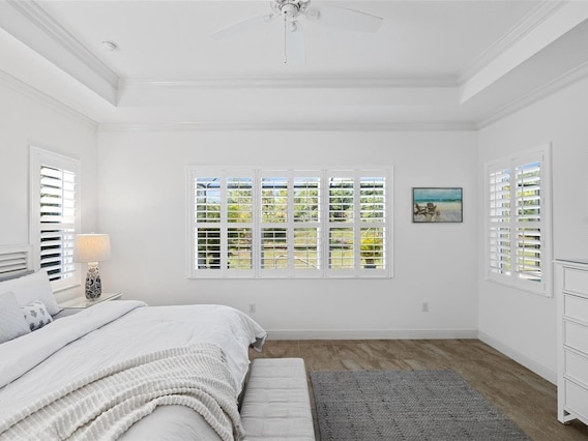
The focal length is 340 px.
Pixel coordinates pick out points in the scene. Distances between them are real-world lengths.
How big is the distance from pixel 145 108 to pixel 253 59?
132 cm

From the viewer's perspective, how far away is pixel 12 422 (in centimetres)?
116

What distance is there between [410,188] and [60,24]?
3788mm

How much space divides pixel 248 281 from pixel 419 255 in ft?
7.01

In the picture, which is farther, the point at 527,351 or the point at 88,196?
the point at 88,196

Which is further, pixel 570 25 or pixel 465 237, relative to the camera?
pixel 465 237

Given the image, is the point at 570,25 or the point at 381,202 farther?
the point at 381,202

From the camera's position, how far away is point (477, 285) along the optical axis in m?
4.25

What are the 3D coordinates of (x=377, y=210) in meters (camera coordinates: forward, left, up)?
(4.24, -1.03, 0.12)

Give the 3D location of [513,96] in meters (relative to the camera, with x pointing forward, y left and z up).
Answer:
(3.38, -2.16, 1.21)

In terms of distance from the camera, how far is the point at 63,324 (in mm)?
2267

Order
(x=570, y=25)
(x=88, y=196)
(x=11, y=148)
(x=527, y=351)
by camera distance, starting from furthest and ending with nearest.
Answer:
(x=88, y=196) → (x=527, y=351) → (x=11, y=148) → (x=570, y=25)

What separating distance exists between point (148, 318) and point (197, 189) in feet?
6.52

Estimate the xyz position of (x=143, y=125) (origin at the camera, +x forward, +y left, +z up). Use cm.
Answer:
(414, 184, 116)

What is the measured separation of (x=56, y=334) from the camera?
79.4 inches

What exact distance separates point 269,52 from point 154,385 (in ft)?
8.88

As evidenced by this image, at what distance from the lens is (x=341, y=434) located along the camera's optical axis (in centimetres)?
233

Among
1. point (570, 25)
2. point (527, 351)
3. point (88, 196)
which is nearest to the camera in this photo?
point (570, 25)

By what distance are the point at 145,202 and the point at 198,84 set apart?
1.59m

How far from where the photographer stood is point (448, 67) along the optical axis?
3.35 meters

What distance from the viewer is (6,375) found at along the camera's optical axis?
5.13 feet

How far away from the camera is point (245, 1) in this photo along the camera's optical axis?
2.34 meters

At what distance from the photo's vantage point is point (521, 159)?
3.43 metres
